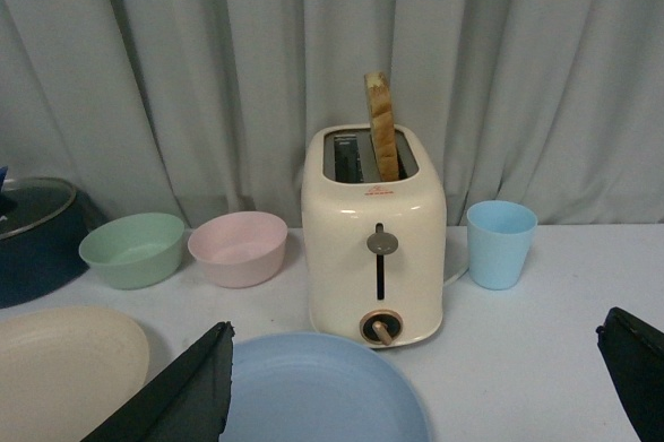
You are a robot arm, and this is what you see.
**Could you work out how far sideways the hand needs to shift to line up with the beige plate @ 57,382? Measure in cm. No need to be exact. Number only. Positive means right.**
-29

**Distance the end effector must still advance to draw even with the light blue plate @ 317,417? Measure in cm. No need to be exact. Number only.**
17

**Compute the x-y correction (end-effector frame, no approach) needed to point the gripper at the light blue plate @ 317,417. Measure in cm. No need to be exact. Number only. Positive means right and up.**
-5, -26

